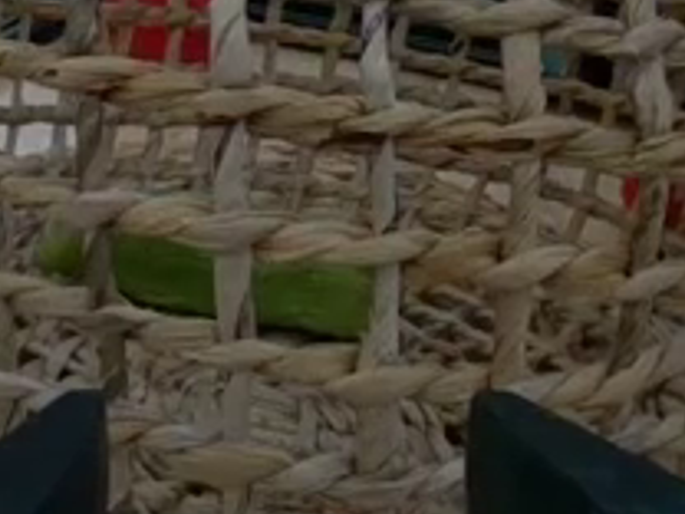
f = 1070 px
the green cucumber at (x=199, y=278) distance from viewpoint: 200 mm
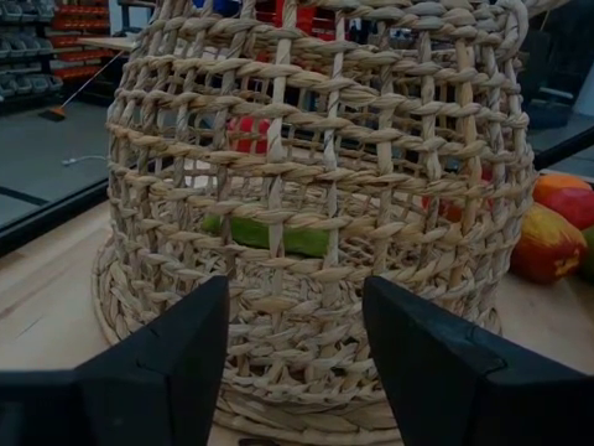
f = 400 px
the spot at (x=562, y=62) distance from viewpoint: 4411 mm
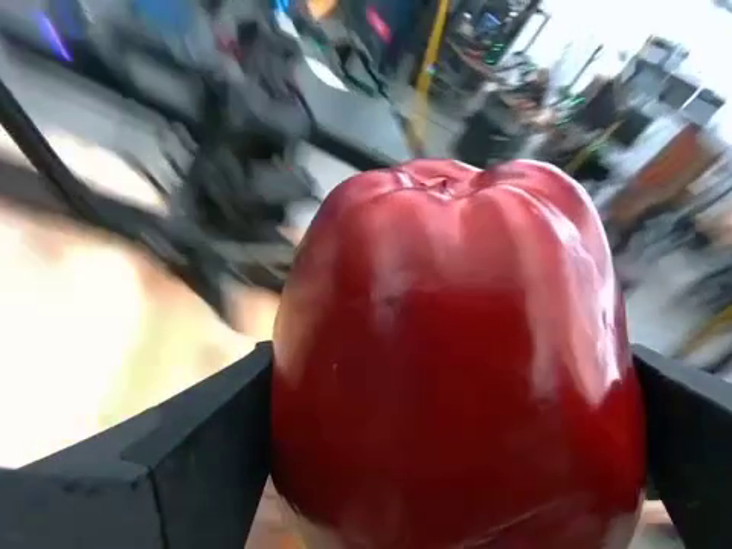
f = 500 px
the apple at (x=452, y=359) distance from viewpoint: 73 mm
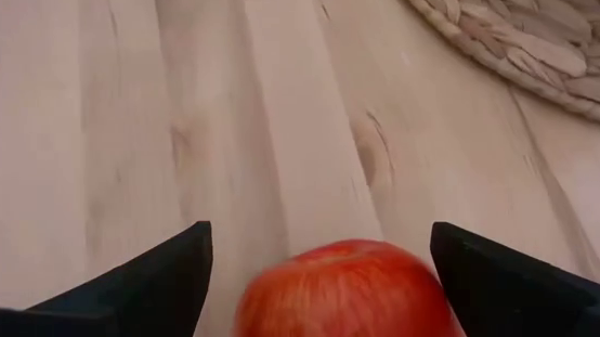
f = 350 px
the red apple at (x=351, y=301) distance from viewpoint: 91 mm
